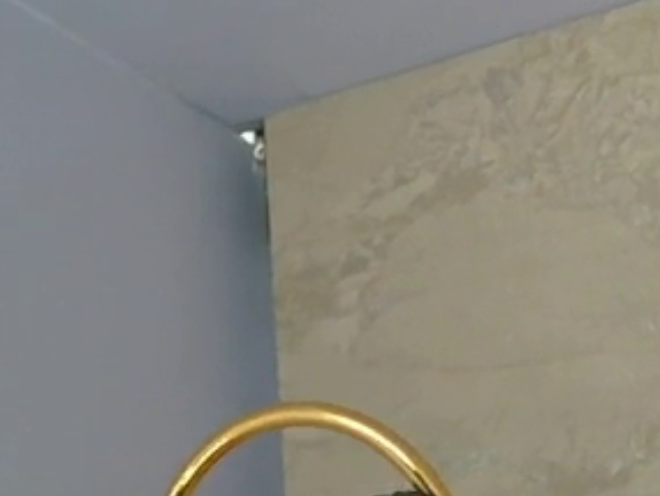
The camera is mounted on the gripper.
Estimate depth: the spot at column 431, row 154. A rough figure will do.
=> about 53 cm
How much distance separates the camera from the spot at column 82, row 12? A rough figure will do.
=> about 50 cm
From this vantage point, how far off is the spot at column 429, row 436? A rough figure will do.
=> about 50 cm
Estimate the camera's range to the spot at column 302, row 28. A rough figure will do.
=> about 52 cm
distance from camera to the spot at column 40, row 256? A rough figure will do.
=> about 47 cm
What's the distance to the spot at column 605, row 114 from the camera position? A rough figure will do.
=> about 49 cm
At what distance from the camera does the spot at column 420, row 270 appear? A rough figure will do.
=> about 52 cm
how far away is the spot at column 605, row 114 from the spot at column 82, row 12
A rough figure will do.
=> about 26 cm
